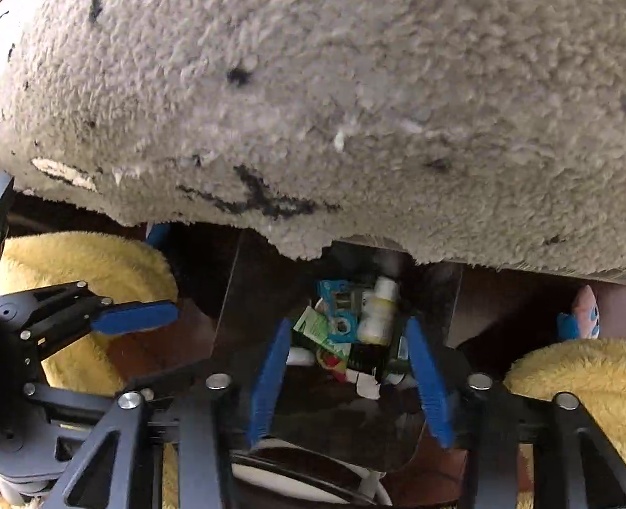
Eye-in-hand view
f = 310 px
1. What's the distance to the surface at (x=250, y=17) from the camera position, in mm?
about 55mm
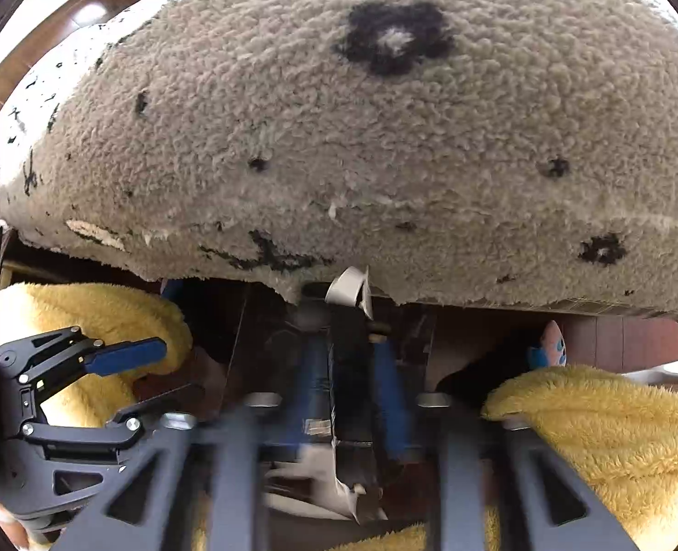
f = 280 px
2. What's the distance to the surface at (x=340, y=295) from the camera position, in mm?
about 126mm
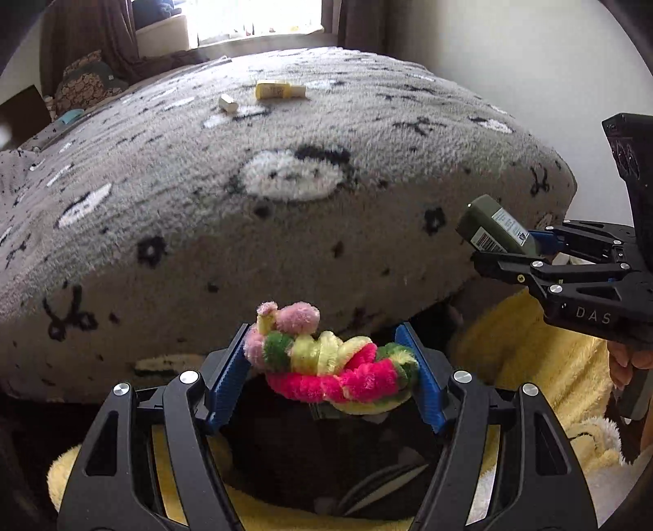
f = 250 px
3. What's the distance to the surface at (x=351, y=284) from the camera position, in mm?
about 224mm
